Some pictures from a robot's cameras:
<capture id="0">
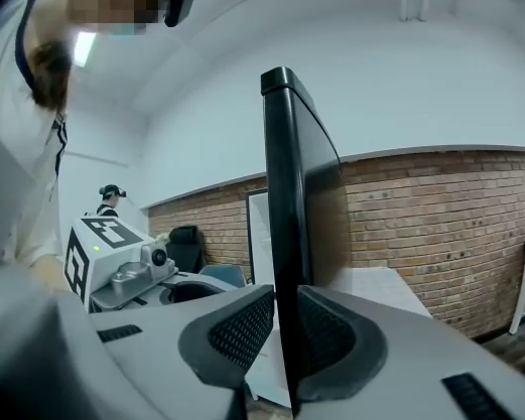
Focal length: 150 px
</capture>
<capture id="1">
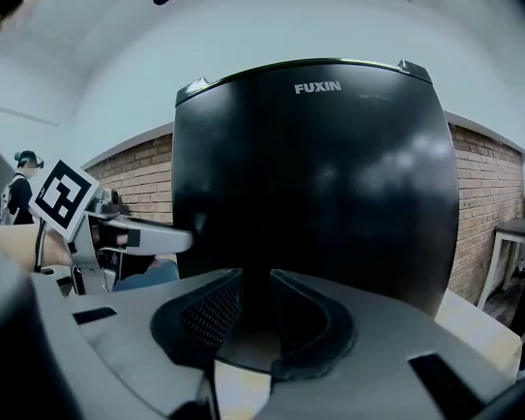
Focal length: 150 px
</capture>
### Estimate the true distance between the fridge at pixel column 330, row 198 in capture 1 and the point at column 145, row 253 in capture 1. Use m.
About 0.206 meters.

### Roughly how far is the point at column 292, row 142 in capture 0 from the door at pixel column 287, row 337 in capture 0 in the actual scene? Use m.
About 0.165 meters.

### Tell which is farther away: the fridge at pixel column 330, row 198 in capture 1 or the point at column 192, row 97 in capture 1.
The point at column 192, row 97 in capture 1.

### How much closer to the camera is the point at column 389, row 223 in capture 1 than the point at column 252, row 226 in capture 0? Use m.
0.560 meters.

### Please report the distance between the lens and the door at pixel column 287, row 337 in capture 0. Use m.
About 0.107 meters.

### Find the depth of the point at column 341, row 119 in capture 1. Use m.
About 0.130 meters.

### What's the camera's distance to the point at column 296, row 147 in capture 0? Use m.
About 0.116 meters.

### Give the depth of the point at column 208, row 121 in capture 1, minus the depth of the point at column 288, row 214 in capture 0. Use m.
0.049 meters.

